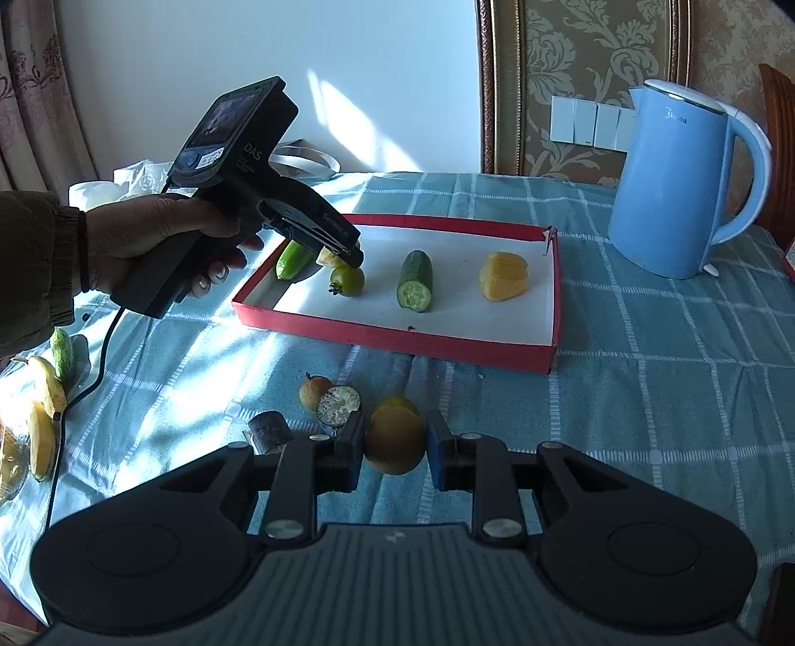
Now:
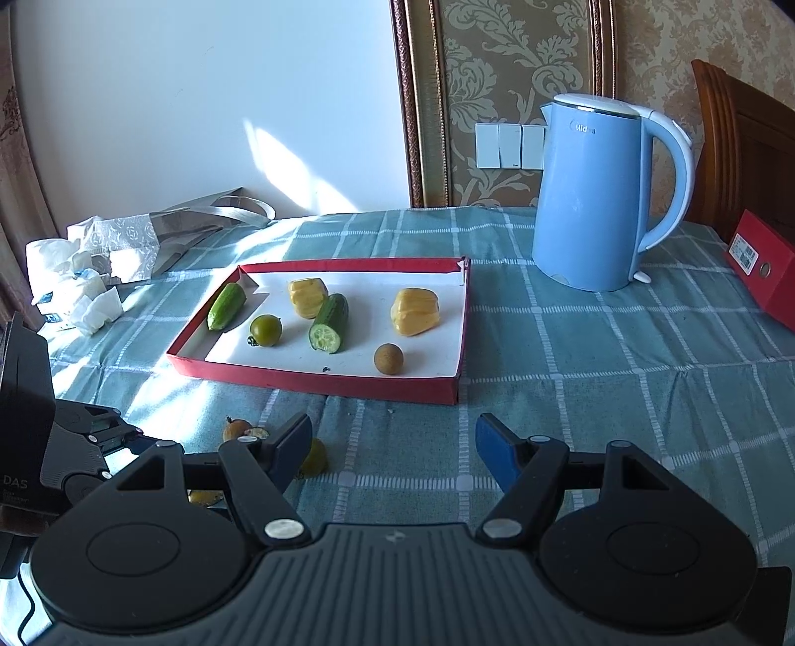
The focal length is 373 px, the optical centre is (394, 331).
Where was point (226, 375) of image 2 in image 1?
[298, 328]
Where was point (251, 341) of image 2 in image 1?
[332, 289]
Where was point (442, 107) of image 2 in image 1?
[521, 76]
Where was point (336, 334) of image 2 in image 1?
[428, 292]
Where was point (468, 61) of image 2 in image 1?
[548, 33]
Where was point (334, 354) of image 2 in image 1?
[421, 313]
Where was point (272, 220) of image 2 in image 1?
[337, 173]
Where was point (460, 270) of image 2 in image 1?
[545, 239]
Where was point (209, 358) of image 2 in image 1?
[279, 308]
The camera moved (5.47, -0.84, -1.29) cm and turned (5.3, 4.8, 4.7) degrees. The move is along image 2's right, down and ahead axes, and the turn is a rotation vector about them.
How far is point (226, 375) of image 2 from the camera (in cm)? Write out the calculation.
Same point in image 1: (298, 328)
Lens distortion: too large to triangulate
Depth by eye ≈ 34.7 cm
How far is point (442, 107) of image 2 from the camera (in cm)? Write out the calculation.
Same point in image 1: (521, 76)
Lens distortion: too large to triangulate
Depth by eye ≈ 57.6 cm
